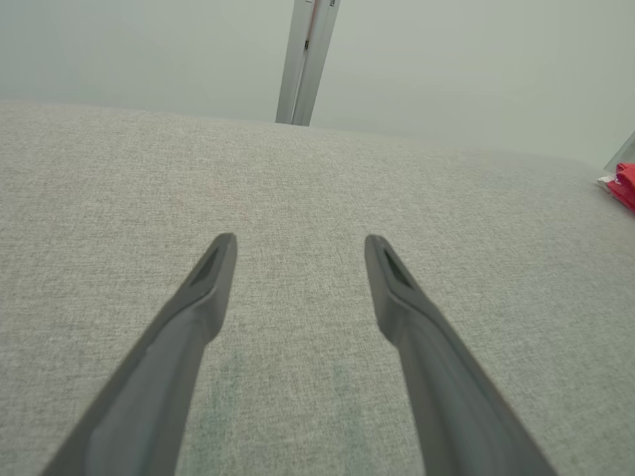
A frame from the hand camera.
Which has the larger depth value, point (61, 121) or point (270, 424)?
point (61, 121)
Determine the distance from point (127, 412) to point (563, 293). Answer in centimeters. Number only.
26.9
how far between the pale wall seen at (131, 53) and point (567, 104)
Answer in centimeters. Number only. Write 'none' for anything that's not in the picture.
99.3
